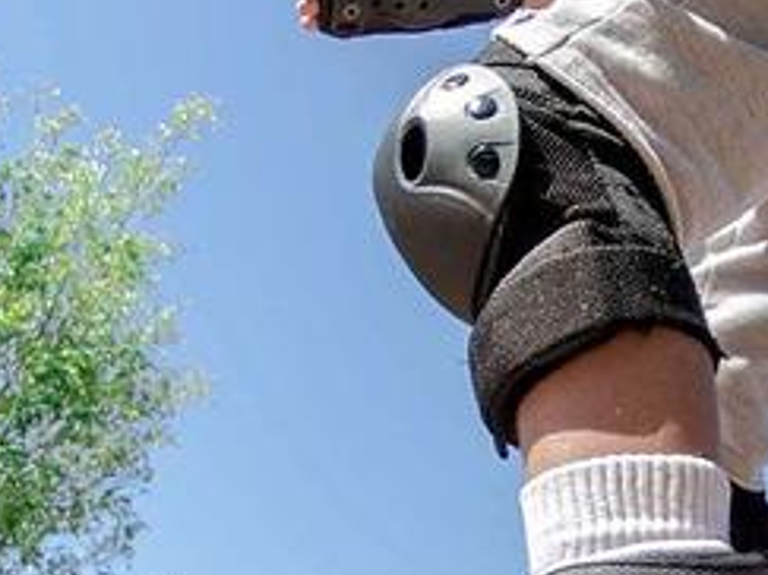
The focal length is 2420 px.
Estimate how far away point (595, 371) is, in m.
1.140
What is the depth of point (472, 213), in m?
1.147
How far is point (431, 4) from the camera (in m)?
1.685
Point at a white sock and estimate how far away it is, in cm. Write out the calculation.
Pixel: (624, 510)
Opposite edges: (523, 519), (728, 497)
Size in the image = √((728 - 523)² + (519 - 497)²) = 206 px
True size ≈ 9.7 cm
Depth = focal length × true size / size in the image = 2420 × 9.7 / 206 = 114.0 cm
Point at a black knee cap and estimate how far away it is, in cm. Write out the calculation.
Pixel: (529, 225)
Opposite edges: (437, 80), (602, 339)
Size in the image = √((602 - 437)² + (339 - 80)²) = 307 px
True size ≈ 14.6 cm
Depth = focal length × true size / size in the image = 2420 × 14.6 / 307 = 115.1 cm
